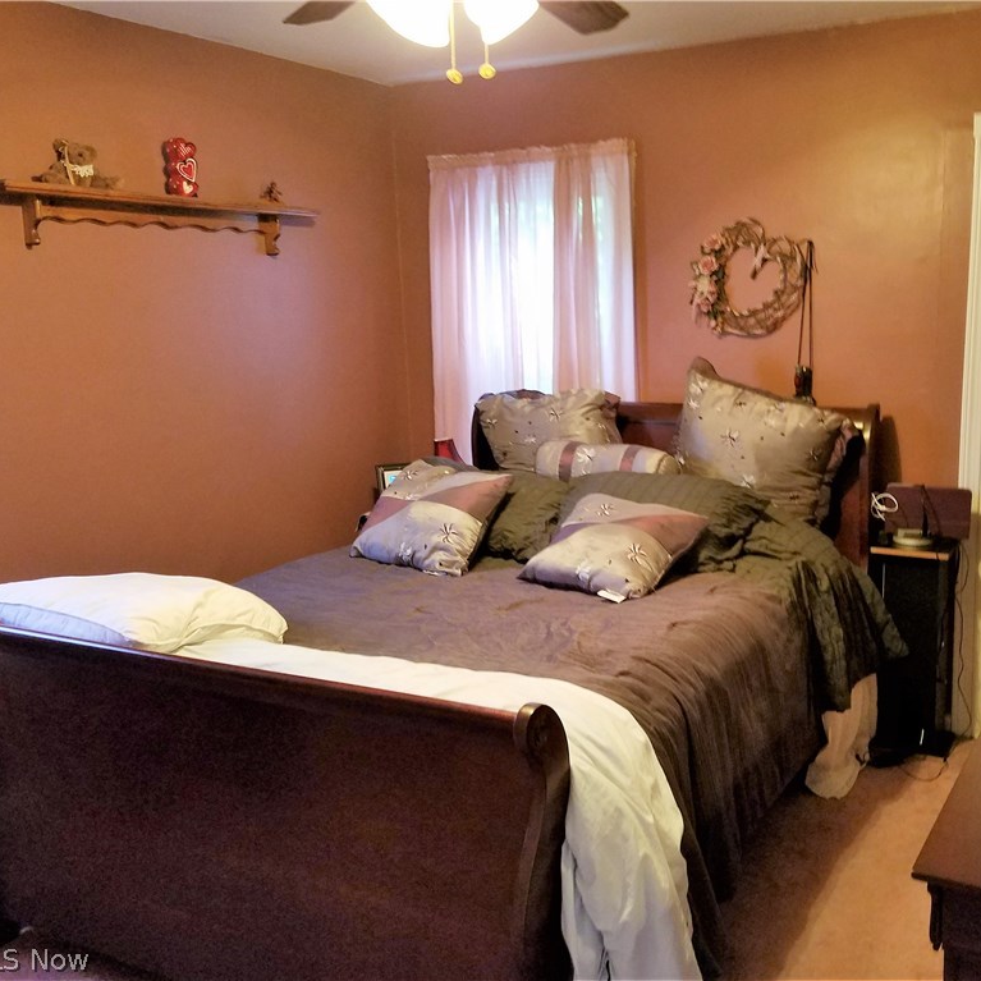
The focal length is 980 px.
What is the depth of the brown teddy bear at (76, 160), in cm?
284.5
